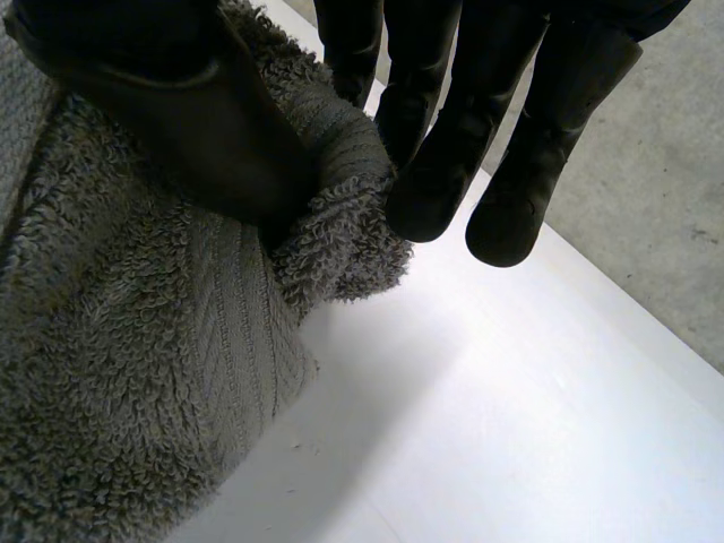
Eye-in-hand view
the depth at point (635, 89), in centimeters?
Looks like 53.3 cm.

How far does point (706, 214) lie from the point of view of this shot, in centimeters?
Roughly 52.2 cm from the viewpoint.

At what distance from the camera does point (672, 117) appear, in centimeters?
52.0 cm from the camera.

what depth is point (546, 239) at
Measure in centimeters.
Around 57.0 cm.

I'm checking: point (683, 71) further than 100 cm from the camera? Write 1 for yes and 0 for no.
0

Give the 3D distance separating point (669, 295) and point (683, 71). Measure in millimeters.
266 mm

